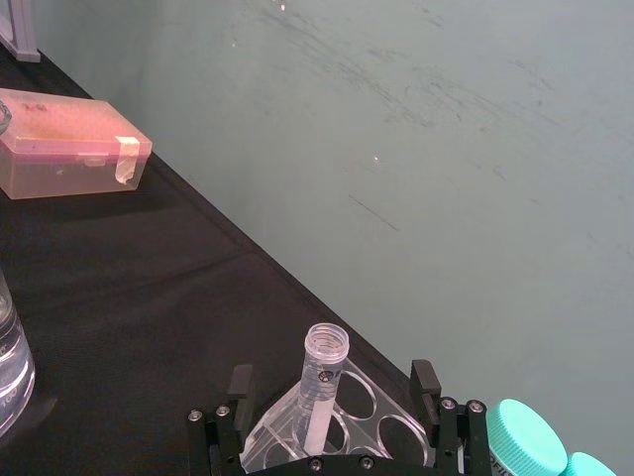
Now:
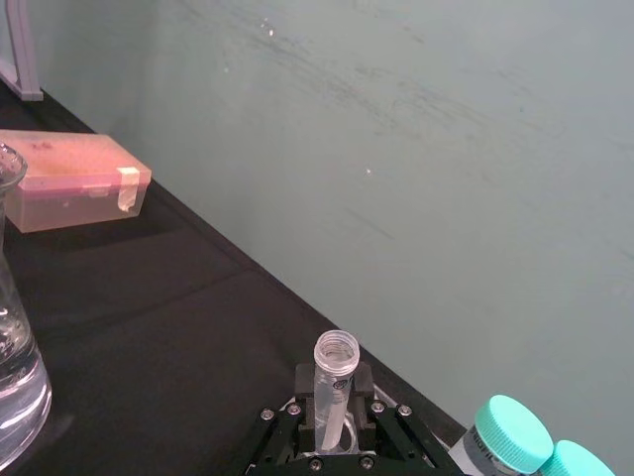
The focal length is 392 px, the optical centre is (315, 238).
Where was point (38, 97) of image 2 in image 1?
[34, 58]
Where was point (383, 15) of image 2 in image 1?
out of view
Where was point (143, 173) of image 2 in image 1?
[143, 144]
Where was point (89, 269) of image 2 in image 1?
[81, 242]
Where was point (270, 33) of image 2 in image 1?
[282, 7]
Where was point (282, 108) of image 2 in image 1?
[290, 88]
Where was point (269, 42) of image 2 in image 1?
[281, 17]
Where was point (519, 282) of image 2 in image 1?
[521, 280]
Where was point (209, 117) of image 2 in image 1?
[214, 93]
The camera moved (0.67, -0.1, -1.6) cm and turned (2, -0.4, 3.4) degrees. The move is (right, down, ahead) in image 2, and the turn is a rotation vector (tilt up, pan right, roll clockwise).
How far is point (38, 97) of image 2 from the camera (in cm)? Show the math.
Match in image 1: (34, 58)
Lens distortion: small
With the camera's turn undone = (34, 58) rotated by (-2, 0.4, -3.4) degrees = (33, 92)
Disparity in x = 33 - 38 = -5 px, too small to triangulate
Depth ≈ 52.7 cm
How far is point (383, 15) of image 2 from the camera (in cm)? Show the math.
Match in image 1: out of view, so can't triangulate
Depth ≈ 65.3 cm
